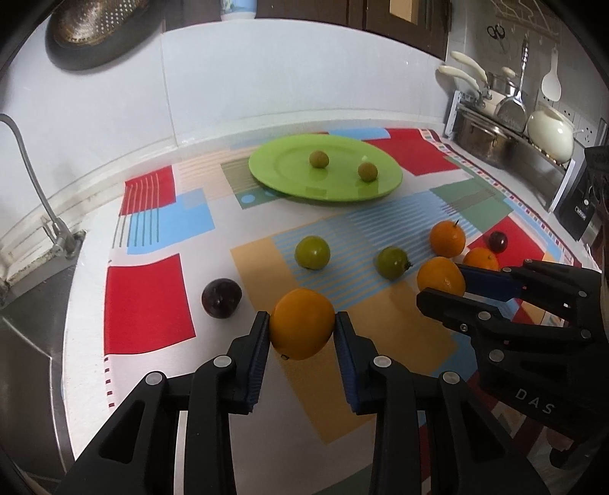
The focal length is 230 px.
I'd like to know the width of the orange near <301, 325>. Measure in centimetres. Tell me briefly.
Best guess: 3.0cm.
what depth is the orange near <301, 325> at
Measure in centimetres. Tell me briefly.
10.3cm from the camera.
